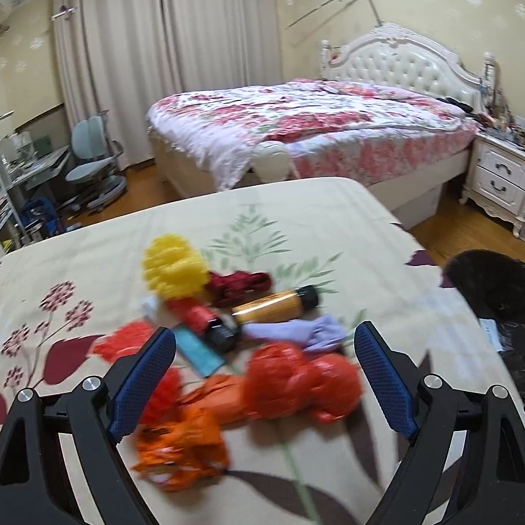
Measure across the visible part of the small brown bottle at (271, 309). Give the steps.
Real span ≈ 6.9 cm
Endpoints: (234, 318), (319, 298)
Apparent span = √((319 - 234)² + (318 - 298)²) = 87 px
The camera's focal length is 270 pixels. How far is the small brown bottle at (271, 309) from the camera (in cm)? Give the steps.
Distance = focal length · real span / apparent span = 270 · 6.9 / 87 = 21.4 cm
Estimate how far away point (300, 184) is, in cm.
40.9
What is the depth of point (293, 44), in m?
2.563
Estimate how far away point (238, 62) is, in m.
2.419
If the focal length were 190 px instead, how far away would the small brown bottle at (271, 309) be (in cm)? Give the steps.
Distance = focal length · real span / apparent span = 190 · 6.9 / 87 = 15.1 cm
